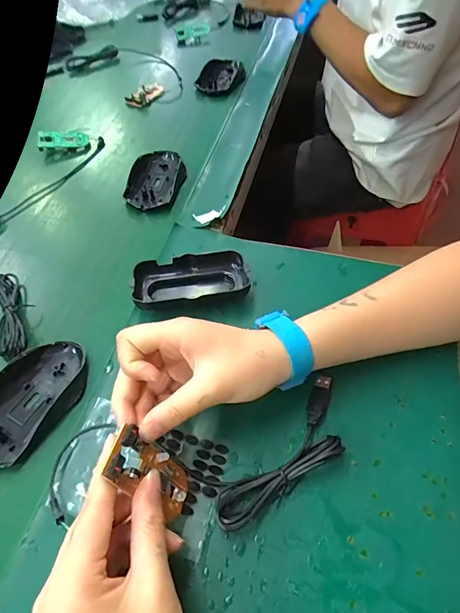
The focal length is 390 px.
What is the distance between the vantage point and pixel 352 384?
1.065 ft

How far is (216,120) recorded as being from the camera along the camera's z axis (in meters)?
0.61

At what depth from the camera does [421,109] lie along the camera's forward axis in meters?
0.67

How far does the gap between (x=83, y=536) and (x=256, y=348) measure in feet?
0.49

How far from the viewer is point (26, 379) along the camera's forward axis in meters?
0.34

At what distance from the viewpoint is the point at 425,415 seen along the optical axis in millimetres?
314

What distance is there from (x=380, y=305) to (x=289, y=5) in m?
0.62

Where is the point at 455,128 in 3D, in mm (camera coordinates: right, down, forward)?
(423, -334, 731)

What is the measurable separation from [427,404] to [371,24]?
2.185 feet

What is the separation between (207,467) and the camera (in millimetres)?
291

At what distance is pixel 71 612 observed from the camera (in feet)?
0.61

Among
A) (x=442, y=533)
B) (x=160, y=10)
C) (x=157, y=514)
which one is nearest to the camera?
(x=157, y=514)

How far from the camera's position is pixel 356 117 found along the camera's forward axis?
0.76 m

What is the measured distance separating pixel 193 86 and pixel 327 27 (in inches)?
9.35

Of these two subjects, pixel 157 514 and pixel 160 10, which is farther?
pixel 160 10

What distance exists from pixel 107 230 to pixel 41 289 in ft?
0.34

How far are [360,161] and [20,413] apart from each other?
2.335ft

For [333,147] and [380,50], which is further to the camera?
[333,147]

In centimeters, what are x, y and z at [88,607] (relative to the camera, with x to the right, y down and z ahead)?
(-6.7, 14.3, 18.6)

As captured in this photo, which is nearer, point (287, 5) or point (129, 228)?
point (129, 228)

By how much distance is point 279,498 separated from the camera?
278 millimetres

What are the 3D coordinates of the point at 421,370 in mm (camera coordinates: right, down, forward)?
(161, 54, 329)

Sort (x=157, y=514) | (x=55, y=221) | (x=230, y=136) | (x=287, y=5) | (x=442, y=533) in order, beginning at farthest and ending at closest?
(x=287, y=5)
(x=230, y=136)
(x=55, y=221)
(x=442, y=533)
(x=157, y=514)
